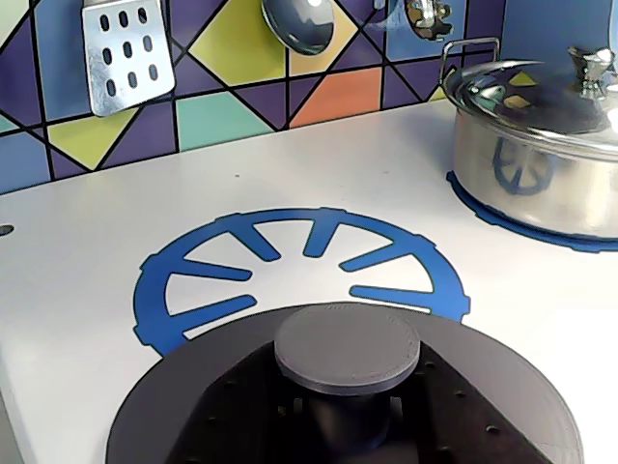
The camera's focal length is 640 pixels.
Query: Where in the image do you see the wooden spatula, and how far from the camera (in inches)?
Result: no wooden spatula visible
Query: depth check: the spot at pixel column 465, row 198 vs the spot at pixel column 446, row 26, which is farther
Result: spot at pixel column 446, row 26
Query: At which pixel can you see a shiny silver pot, and how far away, in inches?
Result: column 541, row 164, 8.3 inches
Query: Ranking the spot at pixel column 419, row 92 and the spot at pixel column 414, row 296 by distance from the camera, which comes out farther?
Result: spot at pixel column 419, row 92
Query: What's the depth of the spatula in this frame (inches)? Leave out the unit.
Result: 9.6
